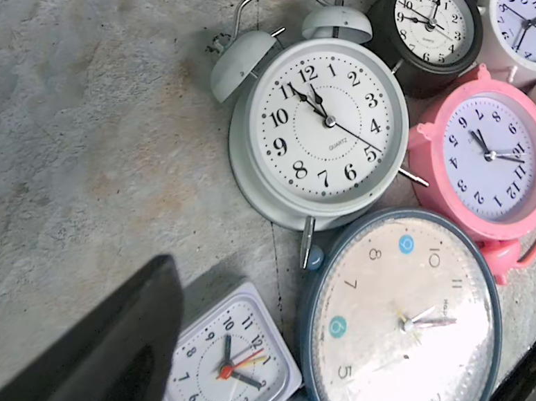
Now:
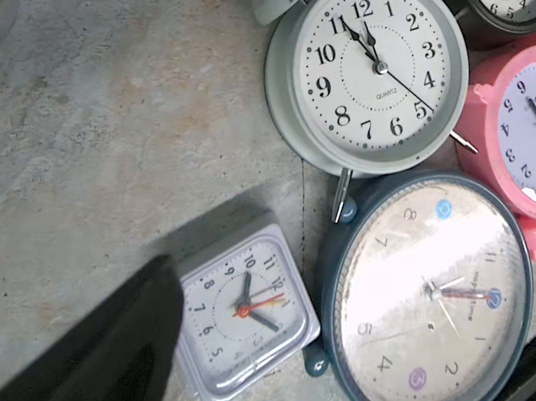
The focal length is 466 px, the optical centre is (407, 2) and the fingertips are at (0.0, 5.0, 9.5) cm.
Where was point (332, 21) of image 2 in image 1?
[282, 88]
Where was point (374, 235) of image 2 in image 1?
[343, 277]
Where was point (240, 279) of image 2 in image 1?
[220, 342]
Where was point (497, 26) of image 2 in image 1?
[430, 71]
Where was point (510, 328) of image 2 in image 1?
[488, 352]
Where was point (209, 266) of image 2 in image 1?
[189, 333]
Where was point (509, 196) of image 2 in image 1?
[465, 222]
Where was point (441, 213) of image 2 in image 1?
[404, 248]
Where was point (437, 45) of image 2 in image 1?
[378, 95]
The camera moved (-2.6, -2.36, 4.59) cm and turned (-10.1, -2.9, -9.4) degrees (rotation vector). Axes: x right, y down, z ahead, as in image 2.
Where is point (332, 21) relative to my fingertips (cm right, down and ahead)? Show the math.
Match in image 1: (282, 88)
Lens distortion: small, but non-square pixels can throw off triangulation
Depth ≈ 25.1 cm
Right of the camera = (x − centre x) × depth / focal length = (332 − 407) × 25.1 / 466 = -4.0 cm
Down from the camera = (y − centre y) × depth / focal length = (21 − 2) × 25.1 / 466 = 1.0 cm
From the fingertips = (right, down, depth) − fingertips = (-4.0, 1.0, 25.1) − (0.0, 5.0, 9.5) = (-4.0, -4.0, 15.6) cm
Between the fingers? no
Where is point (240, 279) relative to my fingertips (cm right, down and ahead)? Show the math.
Match in image 1: (220, 342)
Lens distortion: small
Without the rotation = (220, 342) rotated by (10.1, 2.9, 9.4) degrees = (223, 197)
Disparity in y = 197 − 279 = -82 px
Pixels from centre = 197 − 2 = 195 px
Depth = (focal length × move down − pixels from centre × move ahead) / disparity = (466 × (-2.36) − 195 × 4.59) / (-82) = (-1099.76 − 895.05) / (-82) = -1994.81 / (-82) = 24.3 cm
Right of the camera ≈ -8.8 cm
Down from the camera ≈ 13.5 cm
From the fingertips = (right, down, depth) − fingertips = (-8.8, 13.5, 24.3) − (0.0, 5.0, 9.5) = (-8.8, 8.5, 14.8) cm
Between the fingers? no
